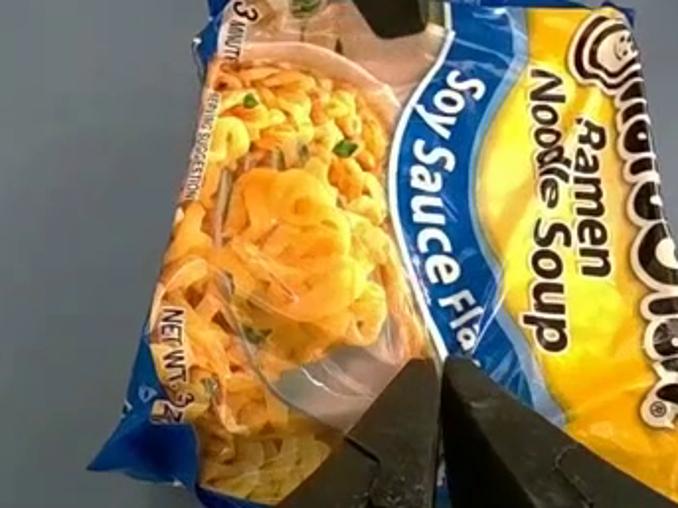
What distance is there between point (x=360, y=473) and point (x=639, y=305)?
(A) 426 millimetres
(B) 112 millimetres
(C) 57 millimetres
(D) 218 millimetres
(C) 57 millimetres
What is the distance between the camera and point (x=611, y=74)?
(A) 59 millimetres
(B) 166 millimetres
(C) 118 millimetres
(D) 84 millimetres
(C) 118 millimetres
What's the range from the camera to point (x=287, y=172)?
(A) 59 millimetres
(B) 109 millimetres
(B) 109 millimetres
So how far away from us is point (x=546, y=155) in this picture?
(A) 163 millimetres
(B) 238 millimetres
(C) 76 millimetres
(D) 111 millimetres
(D) 111 millimetres
